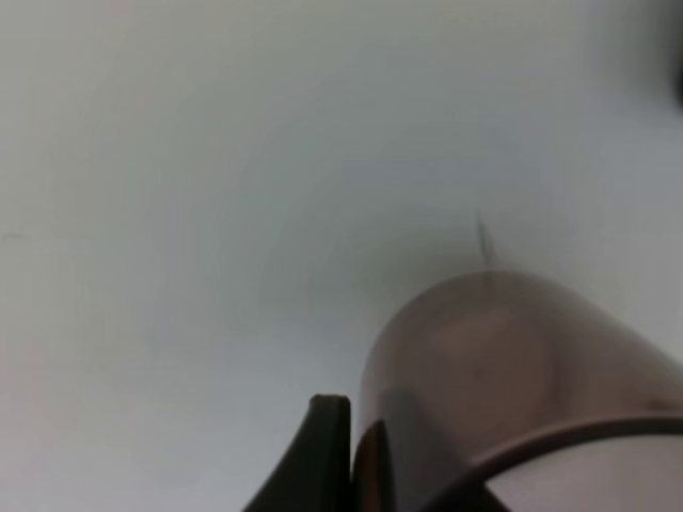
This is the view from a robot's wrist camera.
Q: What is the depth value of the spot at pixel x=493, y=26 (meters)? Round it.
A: 0.15
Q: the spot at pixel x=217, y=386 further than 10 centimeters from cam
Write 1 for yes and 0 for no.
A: 1
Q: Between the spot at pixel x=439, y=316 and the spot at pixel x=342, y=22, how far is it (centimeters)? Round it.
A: 7
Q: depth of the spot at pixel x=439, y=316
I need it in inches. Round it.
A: 6
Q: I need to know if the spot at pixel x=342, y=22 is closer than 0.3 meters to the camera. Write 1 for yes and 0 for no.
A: 1
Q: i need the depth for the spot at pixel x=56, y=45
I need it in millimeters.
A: 152
